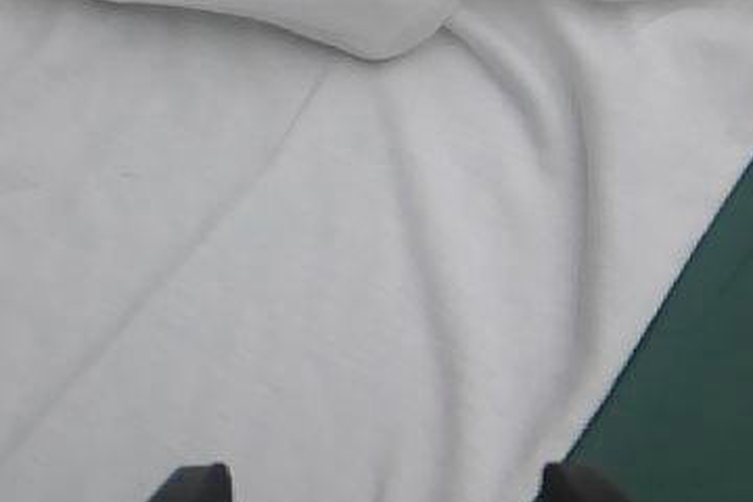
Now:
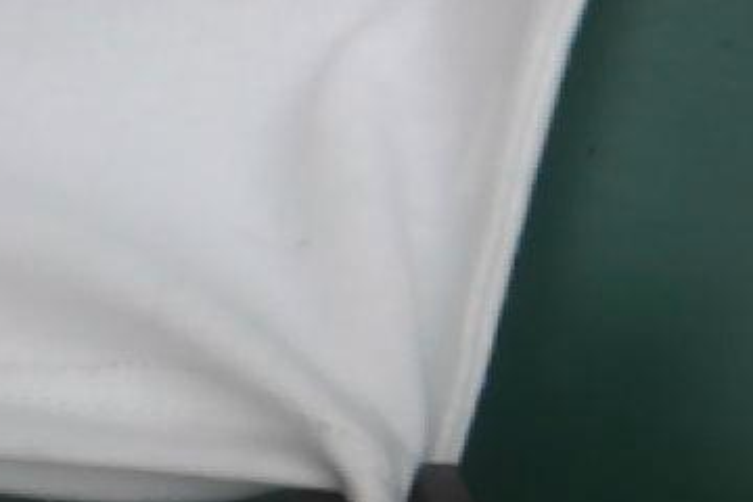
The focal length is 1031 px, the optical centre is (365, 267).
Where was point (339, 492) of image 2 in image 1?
on the gripper
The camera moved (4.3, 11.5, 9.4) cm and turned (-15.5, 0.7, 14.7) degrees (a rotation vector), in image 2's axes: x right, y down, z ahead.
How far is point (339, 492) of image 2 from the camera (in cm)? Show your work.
Match in image 1: it moves with the camera, so can't triangulate
Estimated depth ≈ 11.0 cm
